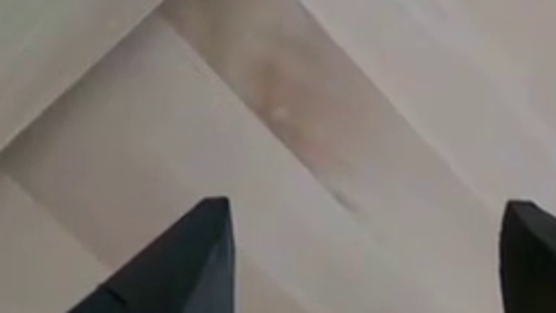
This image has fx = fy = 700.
Please compare point column 67, row 59 and point column 235, row 59 and say which is nearer to the camera. Return JSON.
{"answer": "point column 67, row 59"}
Range to point column 37, row 242? Give it in inches. Return JSON.
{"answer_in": 12.2}
Say the depth of the tabletop at column 529, row 11. Give it in inches. Return JSON.
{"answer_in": 12.5}
If I'm looking through this camera, how far away is point column 326, row 57? Give it in inches. Return JSON.
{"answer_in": 12.2}
Depth reading at point column 371, row 24? Give it in inches. Return JSON.
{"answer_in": 12.2}
What is the Euclidean distance between point column 235, row 59 and the tabletop at column 529, row 11? Give it in inches. Return JSON.
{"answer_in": 5.5}
What is the depth value of point column 300, row 216? Give it in inches. Return JSON.
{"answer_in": 12.6}
